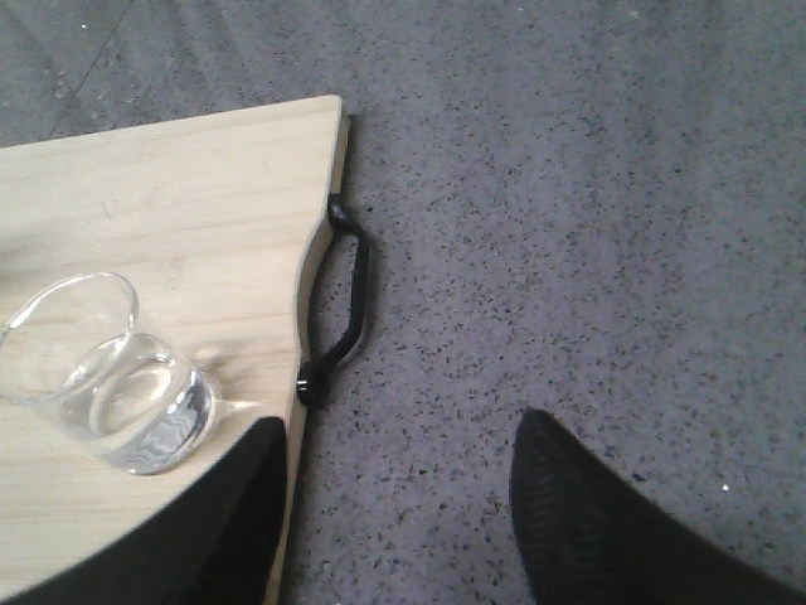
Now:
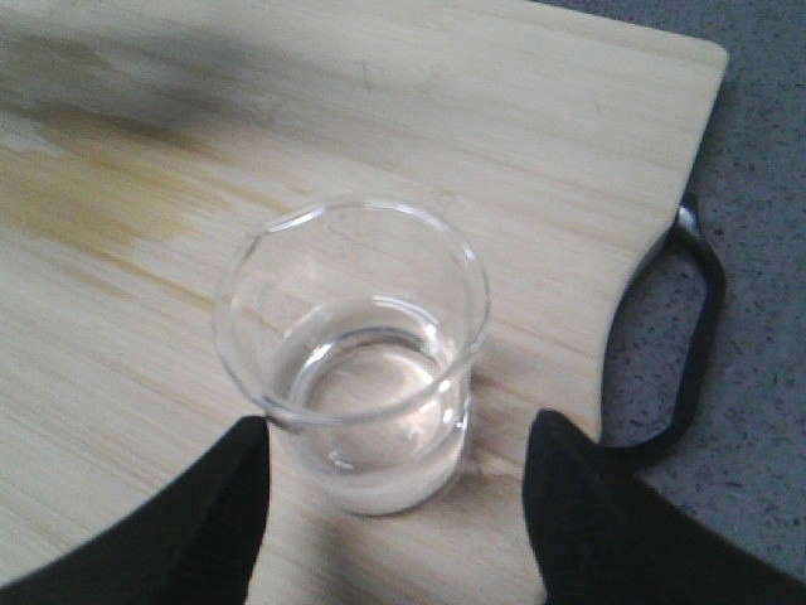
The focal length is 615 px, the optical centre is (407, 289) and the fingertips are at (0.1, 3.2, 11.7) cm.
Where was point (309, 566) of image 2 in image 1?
[128, 508]
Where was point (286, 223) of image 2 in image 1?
[18, 319]
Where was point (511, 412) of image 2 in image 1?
[245, 368]
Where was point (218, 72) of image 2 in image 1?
out of view
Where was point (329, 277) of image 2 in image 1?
[71, 346]
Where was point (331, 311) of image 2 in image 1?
[84, 366]
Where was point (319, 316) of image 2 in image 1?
[78, 373]
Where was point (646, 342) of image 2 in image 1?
[338, 293]
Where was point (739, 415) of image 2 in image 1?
[399, 308]
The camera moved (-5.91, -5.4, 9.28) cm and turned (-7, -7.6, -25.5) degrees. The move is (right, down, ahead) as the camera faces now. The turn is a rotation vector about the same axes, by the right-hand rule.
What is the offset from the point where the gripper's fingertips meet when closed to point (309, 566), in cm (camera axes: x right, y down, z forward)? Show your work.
Match in image 1: (128, 508)
Lens distortion: small
With the camera's turn undone = (128, 508) rotated by (7, 7.6, 25.5) degrees = (179, 307)
Shift in y = 307 − 566 = -259 px
Pixels from centre = 307 − 289 = 18 px
Depth = (focal length × move down − pixels from centre × move ahead) ÷ shift = (615 × (-5.4) − 18 × 9.28) ÷ (-259) = (-3321 − 167.04) ÷ (-259) = -3488.04 ÷ (-259) = 13.5 cm
Right of the camera = (x − centre x) × depth ÷ focal length = (309 − 407) × 13.5 ÷ 615 = -2.2 cm
Down from the camera = (y − centre y) × depth ÷ focal length = (566 − 289) × 13.5 ÷ 615 = 6.1 cm
From the fingertips = (right, down, depth) − fingertips = (-2.2, 6.1, 13.5) − (0.1, 3.2, 11.7) = (-2.3, 2.9, 1.8) cm
Would the fingertips close on that exact spot? no
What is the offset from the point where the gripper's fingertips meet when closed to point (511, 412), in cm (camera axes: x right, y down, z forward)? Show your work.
Match in image 1: (245, 368)
Lens distortion: small
With the camera's turn undone = (245, 368) rotated by (7, 7.6, 25.5) degrees = (326, 236)
Shift in x = 326 − 511 = -185 px
Pixels from centre = 326 − 407 = -81 px
Depth = (focal length × move right − pixels from centre × move ahead) ÷ shift = (615 × (-5.91) − (-81) × 9.28) ÷ (-185) = (-3634.65 − (-751.68)) ÷ (-185) = -2882.97 ÷ (-185) = 15.6 cm
Right of the camera = (x − centre x) × depth ÷ focal length = (511 − 407) × 15.6 ÷ 615 = 2.6 cm
Down from the camera = (y − centre y) × depth ÷ focal length = (412 − 289) × 15.6 ÷ 615 = 3.1 cm
From the fingertips = (right, down, depth) − fingertips = (2.6, 3.1, 15.6) − (0.1, 3.2, 11.7) = (2.5, -0.1, 3.9) cm
Would the fingertips close on that exact spot? no
